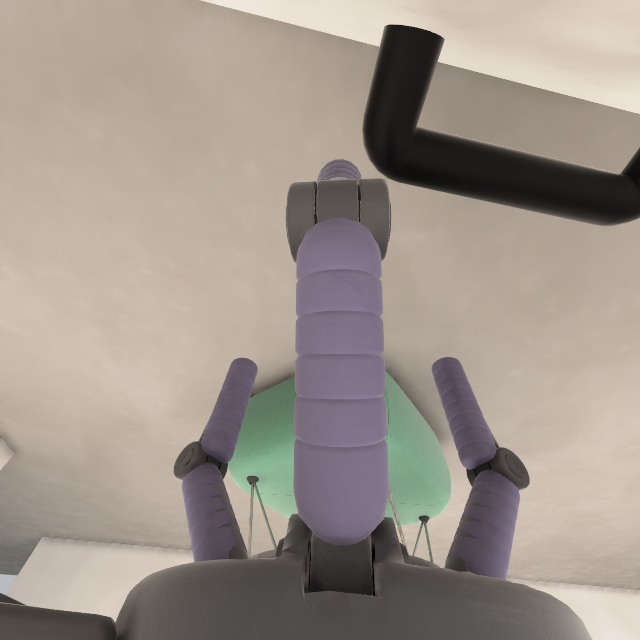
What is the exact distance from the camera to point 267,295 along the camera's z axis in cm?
61.6

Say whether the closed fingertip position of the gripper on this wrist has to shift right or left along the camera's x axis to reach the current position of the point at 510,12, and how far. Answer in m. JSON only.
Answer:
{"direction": "right", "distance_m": 0.077}

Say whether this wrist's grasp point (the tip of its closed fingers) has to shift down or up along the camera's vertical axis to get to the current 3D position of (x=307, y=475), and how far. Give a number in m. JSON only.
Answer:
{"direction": "down", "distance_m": 0.020}

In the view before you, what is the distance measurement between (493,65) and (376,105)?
0.216 meters

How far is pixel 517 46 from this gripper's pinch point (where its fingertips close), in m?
0.207

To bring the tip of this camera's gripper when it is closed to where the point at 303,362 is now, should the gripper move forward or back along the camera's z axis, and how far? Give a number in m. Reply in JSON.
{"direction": "back", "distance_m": 0.090}

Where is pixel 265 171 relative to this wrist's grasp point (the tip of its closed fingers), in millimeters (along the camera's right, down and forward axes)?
(-96, -236, 344)

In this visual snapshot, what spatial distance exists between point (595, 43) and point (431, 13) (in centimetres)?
8.2

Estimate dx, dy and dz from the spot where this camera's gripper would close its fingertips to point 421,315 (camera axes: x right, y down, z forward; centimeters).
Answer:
(20.6, -1.0, 50.5)

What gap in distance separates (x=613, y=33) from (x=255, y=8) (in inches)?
10.09

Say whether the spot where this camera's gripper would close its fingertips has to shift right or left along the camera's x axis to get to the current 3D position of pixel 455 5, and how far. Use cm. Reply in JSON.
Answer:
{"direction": "right", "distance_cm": 5.5}

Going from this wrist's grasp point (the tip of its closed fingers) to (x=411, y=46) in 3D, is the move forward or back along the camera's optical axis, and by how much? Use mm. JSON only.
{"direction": "back", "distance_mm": 23}

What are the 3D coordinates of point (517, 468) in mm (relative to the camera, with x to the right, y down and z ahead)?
(69, 52, 105)

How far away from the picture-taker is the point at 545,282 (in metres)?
0.583

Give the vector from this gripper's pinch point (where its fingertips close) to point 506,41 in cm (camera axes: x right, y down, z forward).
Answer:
(10.2, -16.6, 4.7)

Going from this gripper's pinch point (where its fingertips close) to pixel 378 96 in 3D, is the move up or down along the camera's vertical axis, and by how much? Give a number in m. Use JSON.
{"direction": "up", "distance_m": 0.091}

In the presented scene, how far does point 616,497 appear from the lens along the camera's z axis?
111.6cm

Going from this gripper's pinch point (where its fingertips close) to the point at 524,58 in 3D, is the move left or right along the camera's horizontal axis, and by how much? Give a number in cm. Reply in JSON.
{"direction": "right", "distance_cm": 13.1}

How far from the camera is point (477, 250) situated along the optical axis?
0.547 m

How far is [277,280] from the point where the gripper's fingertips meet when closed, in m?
0.478
